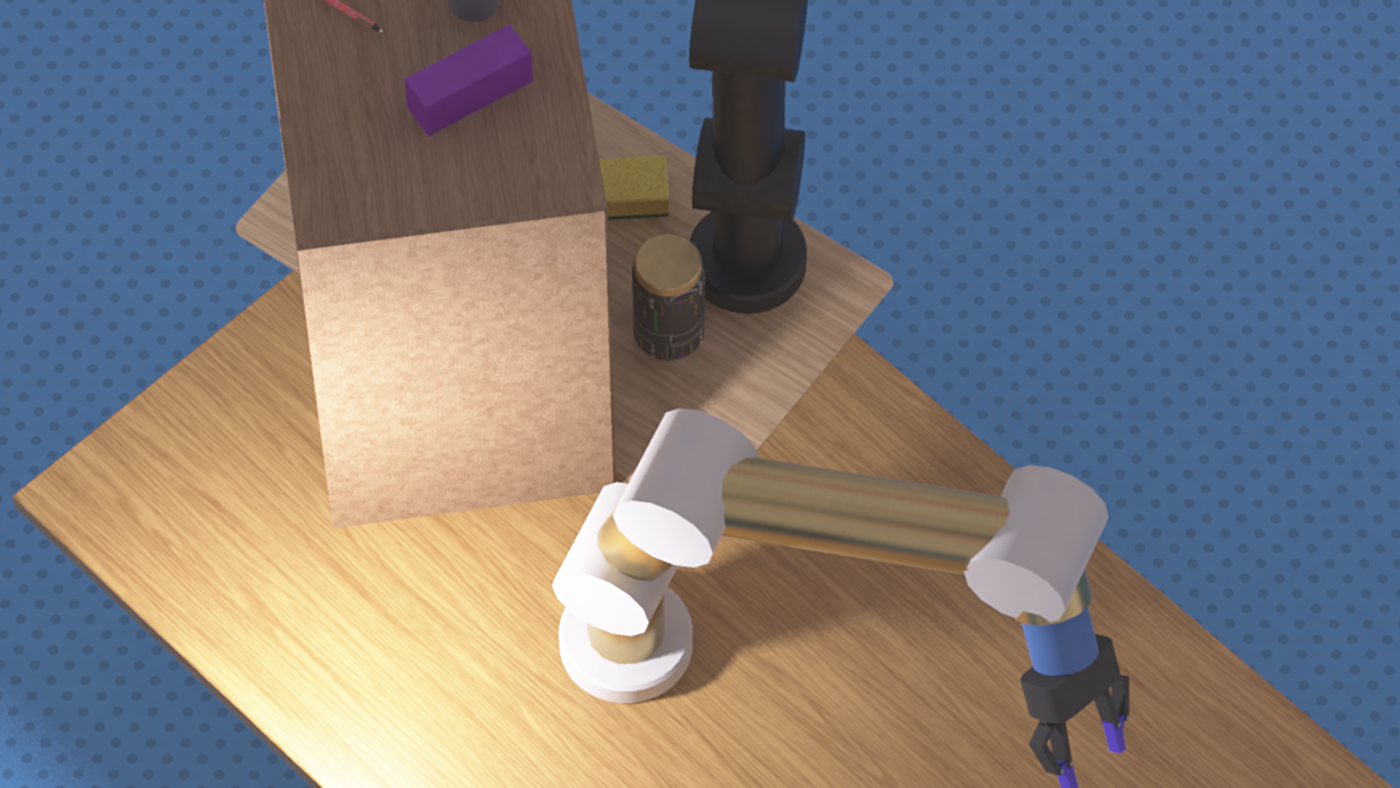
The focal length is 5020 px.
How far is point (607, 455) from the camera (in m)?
5.41
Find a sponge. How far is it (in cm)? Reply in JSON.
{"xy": [635, 187], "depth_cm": 563.5}
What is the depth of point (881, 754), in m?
5.31
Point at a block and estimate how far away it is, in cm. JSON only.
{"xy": [469, 80], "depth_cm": 501.5}
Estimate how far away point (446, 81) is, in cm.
501.4
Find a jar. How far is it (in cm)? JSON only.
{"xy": [668, 297], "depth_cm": 544.9}
